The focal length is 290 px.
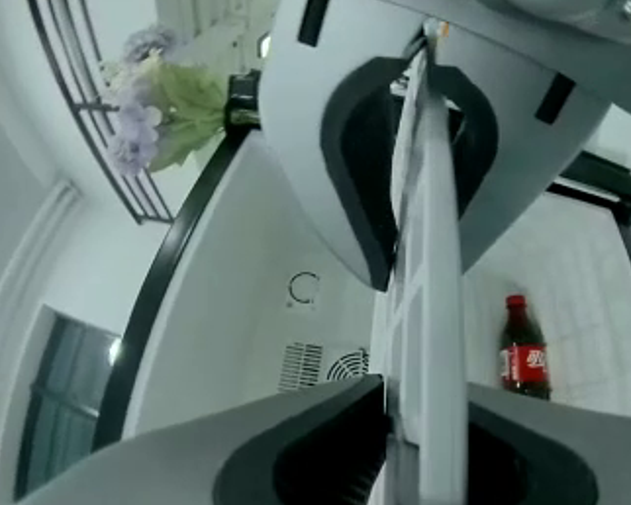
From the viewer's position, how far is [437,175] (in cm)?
7.6

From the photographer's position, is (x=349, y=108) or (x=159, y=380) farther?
(x=159, y=380)

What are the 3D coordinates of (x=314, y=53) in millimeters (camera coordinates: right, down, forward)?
(-3, -65, 87)

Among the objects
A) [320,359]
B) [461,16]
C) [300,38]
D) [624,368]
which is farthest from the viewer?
[320,359]

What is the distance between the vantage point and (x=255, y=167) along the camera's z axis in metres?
0.28

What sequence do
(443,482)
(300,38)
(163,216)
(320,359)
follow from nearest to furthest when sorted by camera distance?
(443,482) < (300,38) < (320,359) < (163,216)

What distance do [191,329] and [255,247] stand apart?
0.12m

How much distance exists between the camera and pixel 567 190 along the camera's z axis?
24.0 cm

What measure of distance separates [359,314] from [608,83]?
0.37 metres

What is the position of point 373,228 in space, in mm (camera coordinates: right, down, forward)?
(22, -10, 115)

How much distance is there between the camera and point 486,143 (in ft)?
0.28

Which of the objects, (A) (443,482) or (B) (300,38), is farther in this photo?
(B) (300,38)

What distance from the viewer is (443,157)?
8.6cm

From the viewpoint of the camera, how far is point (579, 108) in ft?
0.20

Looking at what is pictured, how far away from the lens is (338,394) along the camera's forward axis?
0.267 ft

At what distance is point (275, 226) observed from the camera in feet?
1.18

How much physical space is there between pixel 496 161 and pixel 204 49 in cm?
279.9

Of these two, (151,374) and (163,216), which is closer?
(151,374)

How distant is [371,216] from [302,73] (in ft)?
0.19

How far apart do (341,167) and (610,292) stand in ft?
1.08

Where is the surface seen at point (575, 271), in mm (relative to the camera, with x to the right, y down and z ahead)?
(313, 28, 272)

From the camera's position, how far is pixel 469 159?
9.0 centimetres

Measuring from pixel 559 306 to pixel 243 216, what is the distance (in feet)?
1.28
